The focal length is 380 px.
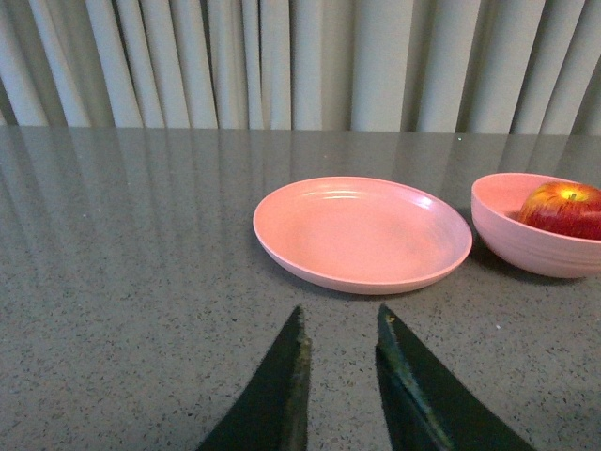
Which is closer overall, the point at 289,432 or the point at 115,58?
the point at 289,432

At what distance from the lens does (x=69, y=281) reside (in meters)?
0.30

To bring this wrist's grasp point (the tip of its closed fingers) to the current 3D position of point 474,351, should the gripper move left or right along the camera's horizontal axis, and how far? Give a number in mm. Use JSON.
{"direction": "right", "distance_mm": 106}

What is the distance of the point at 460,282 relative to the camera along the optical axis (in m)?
0.31

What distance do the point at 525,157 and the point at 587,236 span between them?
369mm

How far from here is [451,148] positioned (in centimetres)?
63.9

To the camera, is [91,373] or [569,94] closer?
[91,373]

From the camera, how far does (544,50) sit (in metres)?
0.64

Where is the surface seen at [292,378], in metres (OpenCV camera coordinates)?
(-0.001, 0.028, 0.071)

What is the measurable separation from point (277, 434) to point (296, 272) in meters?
0.22

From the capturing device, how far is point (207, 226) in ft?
1.26

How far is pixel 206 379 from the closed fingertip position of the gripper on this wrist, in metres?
0.15

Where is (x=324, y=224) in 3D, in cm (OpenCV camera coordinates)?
(2.5, -0.7, 38.2)

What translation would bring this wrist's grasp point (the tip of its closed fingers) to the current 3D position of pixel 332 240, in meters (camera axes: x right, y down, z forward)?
(0.022, -0.012, 0.255)

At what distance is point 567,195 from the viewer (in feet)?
1.02

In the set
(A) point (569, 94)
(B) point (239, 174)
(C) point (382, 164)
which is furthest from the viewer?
(A) point (569, 94)

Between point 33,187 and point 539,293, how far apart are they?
0.56 metres

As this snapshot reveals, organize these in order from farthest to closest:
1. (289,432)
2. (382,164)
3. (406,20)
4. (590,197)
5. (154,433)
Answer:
(406,20) → (382,164) → (590,197) → (154,433) → (289,432)

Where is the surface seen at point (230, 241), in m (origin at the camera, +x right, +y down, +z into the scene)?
(-0.067, 0.010, 0.360)

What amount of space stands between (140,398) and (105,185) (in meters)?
0.34

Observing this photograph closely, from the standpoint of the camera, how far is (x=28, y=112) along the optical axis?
70.5 centimetres

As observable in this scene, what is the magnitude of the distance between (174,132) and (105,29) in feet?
0.64

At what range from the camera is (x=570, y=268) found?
0.917 feet

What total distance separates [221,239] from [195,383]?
0.17m

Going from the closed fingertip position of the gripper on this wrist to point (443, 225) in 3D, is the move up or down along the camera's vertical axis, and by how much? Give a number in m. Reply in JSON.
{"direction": "up", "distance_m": 0.027}

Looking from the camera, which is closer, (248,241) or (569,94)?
(248,241)

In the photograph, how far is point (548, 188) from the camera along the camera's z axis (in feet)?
1.06
